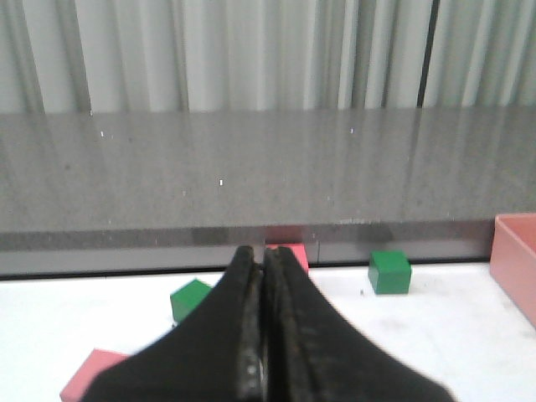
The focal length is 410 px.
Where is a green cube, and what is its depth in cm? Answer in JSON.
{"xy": [389, 268], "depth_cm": 60.4}
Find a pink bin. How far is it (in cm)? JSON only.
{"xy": [512, 264], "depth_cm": 59.5}
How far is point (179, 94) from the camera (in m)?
1.23
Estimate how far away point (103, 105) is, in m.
1.19
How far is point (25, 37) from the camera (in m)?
1.11
